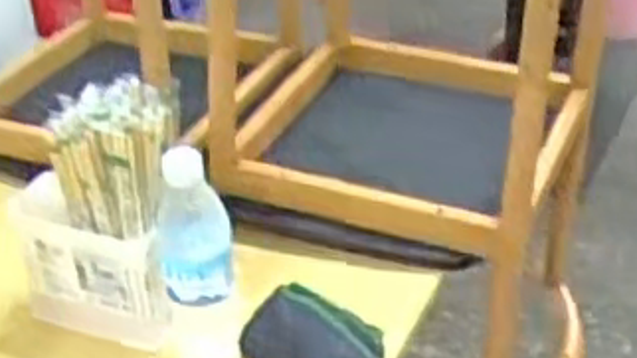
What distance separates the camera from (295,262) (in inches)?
43.32

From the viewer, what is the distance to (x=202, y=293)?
0.94 meters

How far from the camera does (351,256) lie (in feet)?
3.63

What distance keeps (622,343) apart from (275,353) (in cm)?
116.0

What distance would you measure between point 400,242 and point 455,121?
270 millimetres

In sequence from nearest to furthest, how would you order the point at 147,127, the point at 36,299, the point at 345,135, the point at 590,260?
the point at 147,127
the point at 36,299
the point at 345,135
the point at 590,260

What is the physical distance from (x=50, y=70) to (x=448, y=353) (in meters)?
0.96

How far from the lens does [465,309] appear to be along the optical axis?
2036mm

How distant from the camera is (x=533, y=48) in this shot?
1.06 metres

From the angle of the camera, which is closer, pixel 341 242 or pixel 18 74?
pixel 341 242

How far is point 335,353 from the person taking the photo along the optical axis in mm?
966

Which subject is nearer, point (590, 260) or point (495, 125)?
point (495, 125)

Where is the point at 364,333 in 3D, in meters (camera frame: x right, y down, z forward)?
(0.039, 0.131, 0.984)

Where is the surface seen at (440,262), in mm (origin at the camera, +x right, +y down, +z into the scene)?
(112, 77, 1082)

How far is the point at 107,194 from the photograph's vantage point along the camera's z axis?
92.5cm

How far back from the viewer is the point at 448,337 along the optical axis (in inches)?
80.97

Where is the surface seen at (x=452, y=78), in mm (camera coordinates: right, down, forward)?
(152, -115, 1326)

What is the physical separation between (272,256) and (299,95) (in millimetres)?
251

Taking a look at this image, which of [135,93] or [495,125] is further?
[495,125]

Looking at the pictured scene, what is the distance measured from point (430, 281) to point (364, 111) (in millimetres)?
308

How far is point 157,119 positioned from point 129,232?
0.10m

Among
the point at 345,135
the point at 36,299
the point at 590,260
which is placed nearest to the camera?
the point at 36,299

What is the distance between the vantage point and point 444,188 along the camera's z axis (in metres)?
1.38
